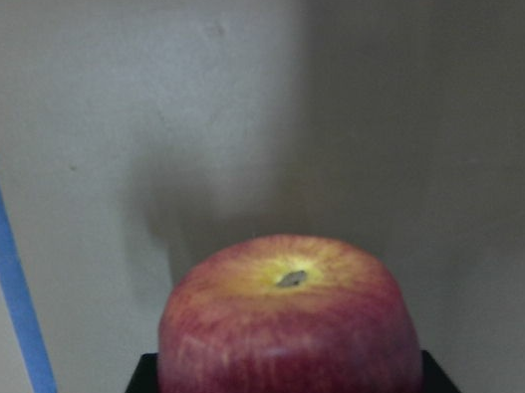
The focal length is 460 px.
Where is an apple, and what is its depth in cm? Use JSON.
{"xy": [287, 335], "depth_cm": 11.9}
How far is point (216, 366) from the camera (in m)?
0.12
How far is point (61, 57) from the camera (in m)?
0.14
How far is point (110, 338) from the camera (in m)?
0.18
